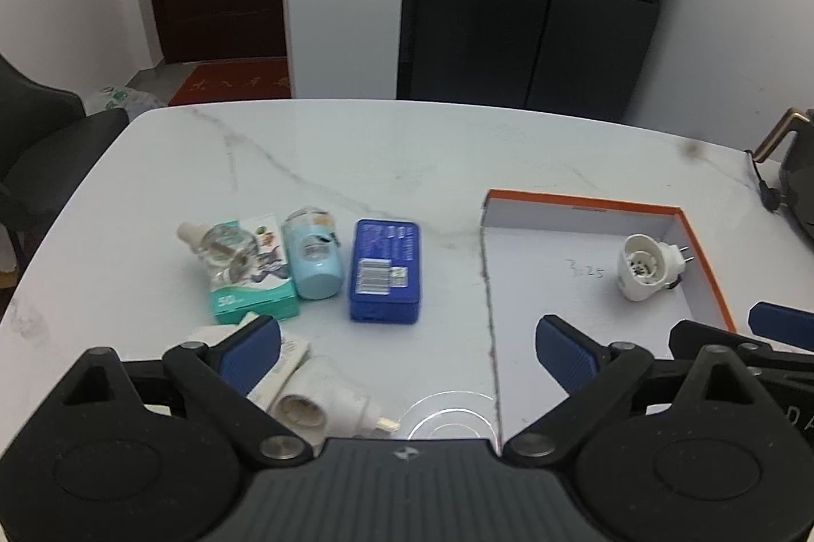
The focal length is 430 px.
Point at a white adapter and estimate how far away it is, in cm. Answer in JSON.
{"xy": [650, 265], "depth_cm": 35.0}
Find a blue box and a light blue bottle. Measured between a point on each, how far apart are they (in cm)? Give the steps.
Blue box: pixel (384, 288), depth ≈ 33.6 cm
Light blue bottle: pixel (311, 241), depth ≈ 34.7 cm
Offset in the image plane ≈ 7.1 cm
Depth offset = 34.7 - 33.6 = 1.1 cm
Total distance = √(offset in the image plane² + depth offset²) = √(7.1² + 1.1²) = 7.2 cm
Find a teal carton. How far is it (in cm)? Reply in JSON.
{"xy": [263, 290], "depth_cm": 32.6}
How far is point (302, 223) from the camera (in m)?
0.357
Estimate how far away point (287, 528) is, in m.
0.042
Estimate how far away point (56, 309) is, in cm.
31.5
